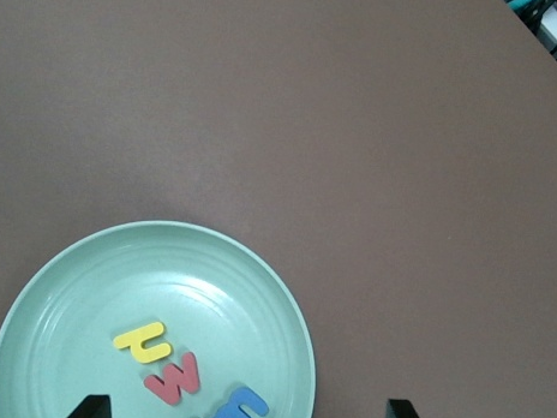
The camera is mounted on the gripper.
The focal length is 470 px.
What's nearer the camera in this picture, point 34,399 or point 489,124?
Point 34,399.
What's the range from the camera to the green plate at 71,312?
I'd say 301 mm.
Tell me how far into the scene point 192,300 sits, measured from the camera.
Somewhere near 313 mm.
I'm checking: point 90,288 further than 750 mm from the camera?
No
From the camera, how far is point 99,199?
I'd estimate 329 mm.
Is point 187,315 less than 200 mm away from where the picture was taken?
No
